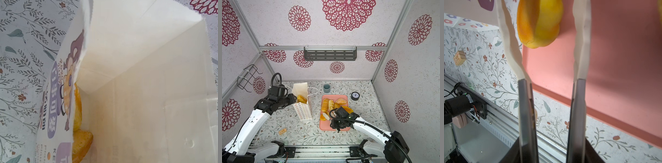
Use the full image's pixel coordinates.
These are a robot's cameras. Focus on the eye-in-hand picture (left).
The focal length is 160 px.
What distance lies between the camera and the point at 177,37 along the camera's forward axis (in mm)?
187

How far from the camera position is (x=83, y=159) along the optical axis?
0.30 m

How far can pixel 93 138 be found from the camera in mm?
295

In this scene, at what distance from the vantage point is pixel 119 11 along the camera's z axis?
0.518 feet

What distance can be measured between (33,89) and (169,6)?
0.29 m

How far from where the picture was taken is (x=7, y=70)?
318 mm

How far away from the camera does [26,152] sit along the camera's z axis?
286 millimetres

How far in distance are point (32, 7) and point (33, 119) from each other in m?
0.25

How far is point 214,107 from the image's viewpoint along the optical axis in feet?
0.50

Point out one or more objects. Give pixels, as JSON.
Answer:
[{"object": "tall cream-white paper bag", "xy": [149, 74]}]

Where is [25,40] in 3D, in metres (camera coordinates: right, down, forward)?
(-0.185, -0.084, 0.357)

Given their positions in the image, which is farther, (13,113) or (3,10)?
(3,10)

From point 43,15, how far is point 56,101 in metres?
0.32

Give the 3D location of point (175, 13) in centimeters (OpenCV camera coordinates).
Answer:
(5.9, -5.6, 16.4)

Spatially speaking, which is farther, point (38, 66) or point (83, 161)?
point (38, 66)

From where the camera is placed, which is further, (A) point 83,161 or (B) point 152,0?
(A) point 83,161

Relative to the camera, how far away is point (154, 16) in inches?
6.47

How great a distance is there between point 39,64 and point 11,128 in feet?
0.46
